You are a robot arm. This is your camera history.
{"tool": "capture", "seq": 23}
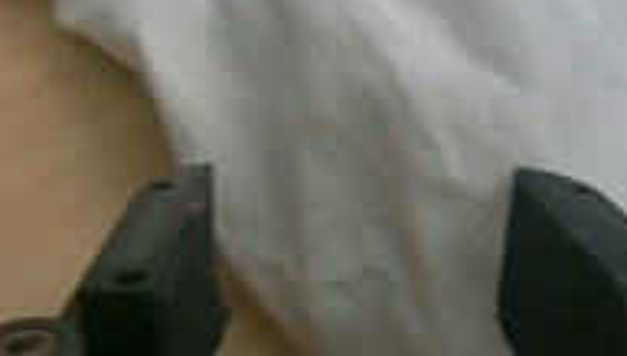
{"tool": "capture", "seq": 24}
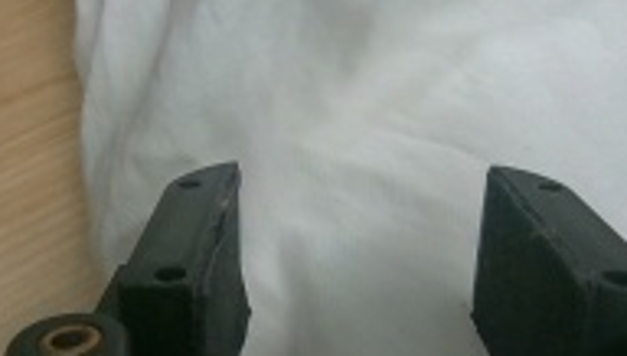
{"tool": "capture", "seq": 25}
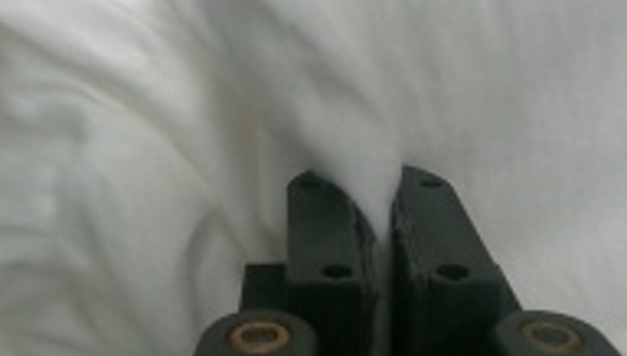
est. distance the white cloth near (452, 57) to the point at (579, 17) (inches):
1.0
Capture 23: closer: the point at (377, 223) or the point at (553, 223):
point at (553, 223)
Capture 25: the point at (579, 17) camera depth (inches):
5.0
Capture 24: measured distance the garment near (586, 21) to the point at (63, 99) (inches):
5.2
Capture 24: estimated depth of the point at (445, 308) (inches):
4.9
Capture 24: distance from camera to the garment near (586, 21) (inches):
7.3
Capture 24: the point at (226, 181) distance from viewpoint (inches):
4.1
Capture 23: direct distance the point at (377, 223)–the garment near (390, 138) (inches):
0.6
